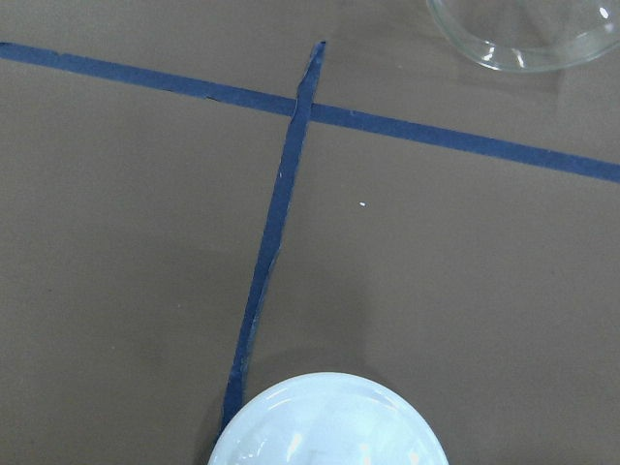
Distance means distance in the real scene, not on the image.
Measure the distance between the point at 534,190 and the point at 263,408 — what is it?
16.9 cm

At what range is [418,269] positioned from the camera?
22.2cm

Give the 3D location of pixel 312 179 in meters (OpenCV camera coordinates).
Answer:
(0.001, -0.028, 0.229)

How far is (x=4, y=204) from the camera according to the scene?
0.751 ft

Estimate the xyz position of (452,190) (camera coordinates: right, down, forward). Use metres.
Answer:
(0.072, -0.023, 0.228)

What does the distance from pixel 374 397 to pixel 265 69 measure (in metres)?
0.17

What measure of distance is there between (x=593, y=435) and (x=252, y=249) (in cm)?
18.3

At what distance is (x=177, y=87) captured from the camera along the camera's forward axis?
0.24 metres

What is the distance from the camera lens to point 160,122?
0.770 feet

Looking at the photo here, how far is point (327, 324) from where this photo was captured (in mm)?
218

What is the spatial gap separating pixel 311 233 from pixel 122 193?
9.8cm

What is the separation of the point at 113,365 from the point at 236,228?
0.288 ft

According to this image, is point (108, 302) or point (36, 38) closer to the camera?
point (108, 302)

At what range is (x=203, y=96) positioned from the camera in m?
0.24

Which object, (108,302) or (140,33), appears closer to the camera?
(108,302)

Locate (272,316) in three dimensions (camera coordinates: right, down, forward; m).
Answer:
(-0.018, 0.039, 0.218)

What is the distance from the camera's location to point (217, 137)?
23.3 centimetres

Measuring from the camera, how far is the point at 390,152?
0.23 metres

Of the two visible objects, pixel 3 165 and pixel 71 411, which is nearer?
pixel 71 411

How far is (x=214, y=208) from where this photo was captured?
227 millimetres

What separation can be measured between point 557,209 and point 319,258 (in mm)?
122
